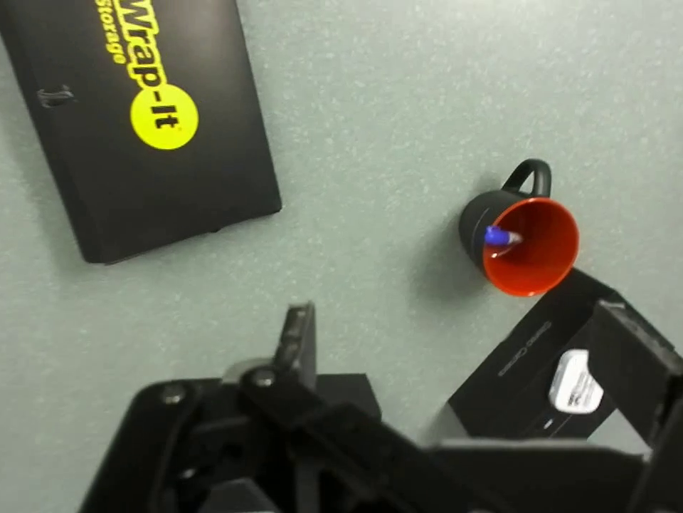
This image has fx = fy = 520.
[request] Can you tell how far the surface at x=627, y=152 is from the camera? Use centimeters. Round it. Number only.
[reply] 53
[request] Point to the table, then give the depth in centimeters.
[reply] x=376, y=122, 48cm
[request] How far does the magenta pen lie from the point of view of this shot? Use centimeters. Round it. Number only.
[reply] No magenta pen in view
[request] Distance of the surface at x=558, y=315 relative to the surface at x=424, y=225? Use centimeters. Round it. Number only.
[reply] 16
